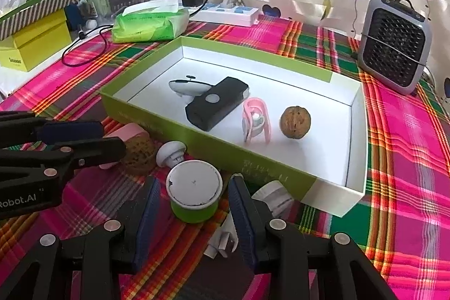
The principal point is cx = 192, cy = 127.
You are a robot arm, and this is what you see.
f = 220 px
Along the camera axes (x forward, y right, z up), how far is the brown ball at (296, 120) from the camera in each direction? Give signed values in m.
0.177, 0.090, 0.006

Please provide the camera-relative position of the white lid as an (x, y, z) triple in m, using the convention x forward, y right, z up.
0.131, 0.001, -0.034

